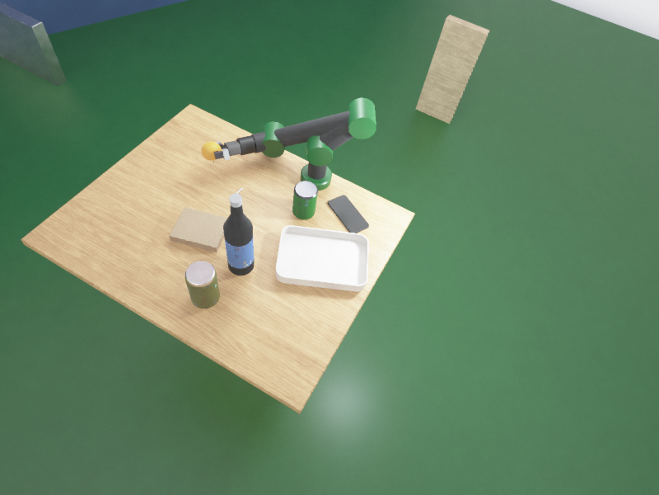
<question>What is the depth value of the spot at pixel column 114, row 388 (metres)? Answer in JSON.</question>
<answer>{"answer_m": 1.93}</answer>
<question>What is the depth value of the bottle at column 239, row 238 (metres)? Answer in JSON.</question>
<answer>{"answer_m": 1.15}</answer>
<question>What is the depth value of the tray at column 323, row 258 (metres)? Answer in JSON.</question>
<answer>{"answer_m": 1.37}</answer>
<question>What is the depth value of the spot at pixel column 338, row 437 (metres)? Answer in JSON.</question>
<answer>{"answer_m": 1.92}</answer>
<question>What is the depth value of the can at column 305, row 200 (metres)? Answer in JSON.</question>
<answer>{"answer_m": 1.36}</answer>
